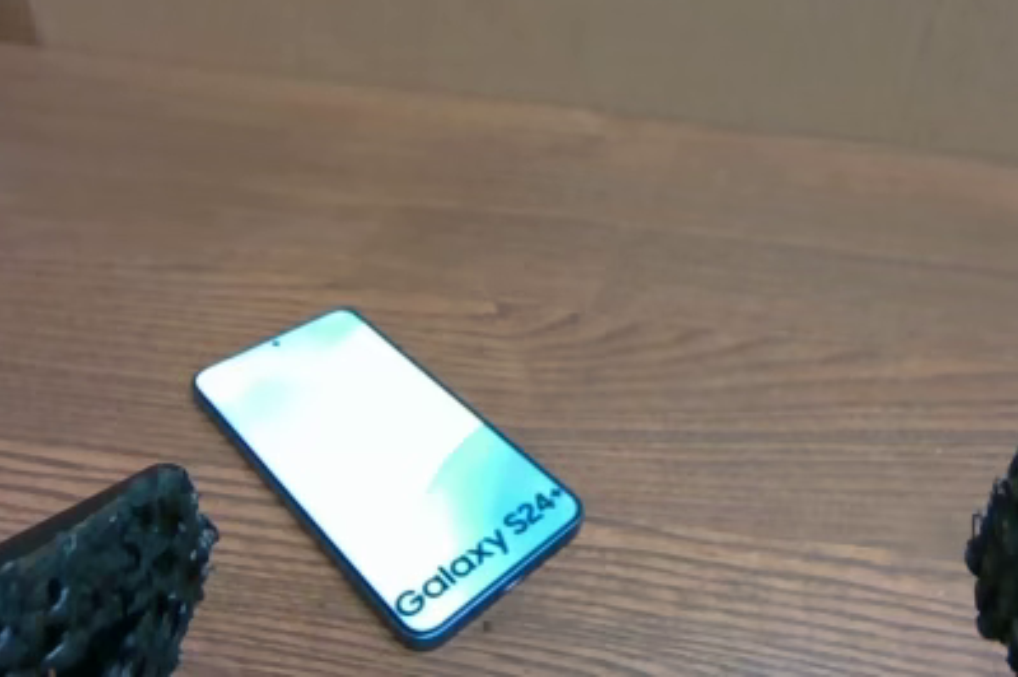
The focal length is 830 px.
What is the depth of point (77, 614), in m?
0.074
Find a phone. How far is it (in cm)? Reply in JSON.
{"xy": [439, 512], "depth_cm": 28.6}
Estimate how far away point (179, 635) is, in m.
0.091
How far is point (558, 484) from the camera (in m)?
0.302
